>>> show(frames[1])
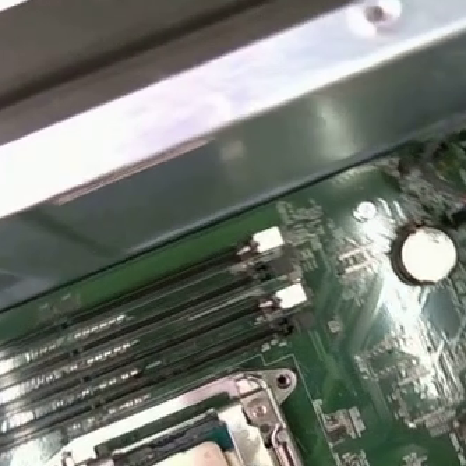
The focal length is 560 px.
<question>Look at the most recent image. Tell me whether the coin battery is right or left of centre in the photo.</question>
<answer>right</answer>
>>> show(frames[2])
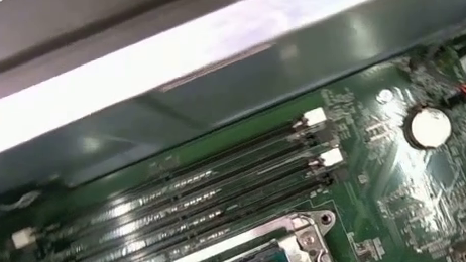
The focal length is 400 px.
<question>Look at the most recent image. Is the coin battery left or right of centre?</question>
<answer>right</answer>
